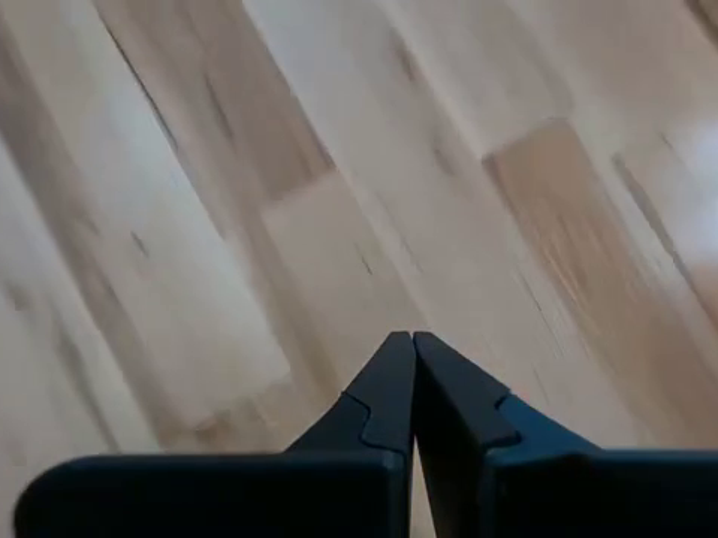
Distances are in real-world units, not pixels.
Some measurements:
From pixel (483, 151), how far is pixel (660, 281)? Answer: about 7.6 centimeters
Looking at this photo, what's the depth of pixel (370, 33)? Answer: about 17.1 centimeters
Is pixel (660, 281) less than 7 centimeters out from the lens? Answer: no
